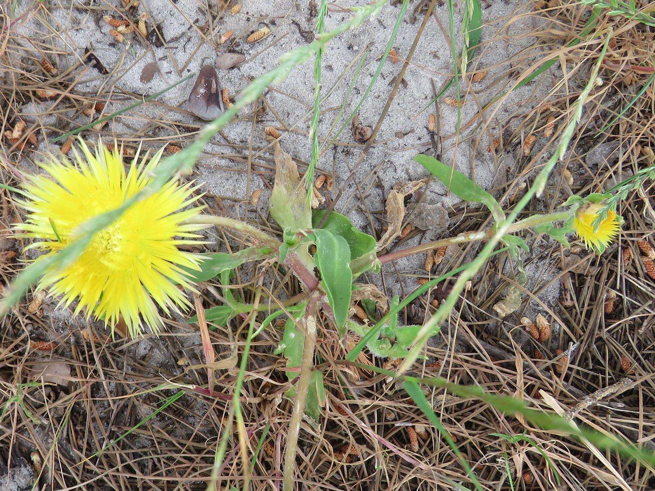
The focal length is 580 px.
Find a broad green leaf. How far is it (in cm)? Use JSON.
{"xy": [335, 273], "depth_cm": 18.2}
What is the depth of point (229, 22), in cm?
22.7
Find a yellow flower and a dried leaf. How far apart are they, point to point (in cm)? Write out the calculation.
Yellow flower: at (121, 245), depth: about 16.8 cm
Dried leaf: at (288, 194), depth: about 21.3 cm
Difference across the image: about 5.0 cm
Depth difference = 21.3 - 16.8 = 4.5 cm
Total distance = sqrt(difference across the image^2 + depth difference^2) = sqrt(5.0^2 + 4.5^2) = 6.7 cm
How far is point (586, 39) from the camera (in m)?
0.21
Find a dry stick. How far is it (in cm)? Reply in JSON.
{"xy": [598, 396], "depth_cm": 21.2}
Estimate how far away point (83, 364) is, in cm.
22.5
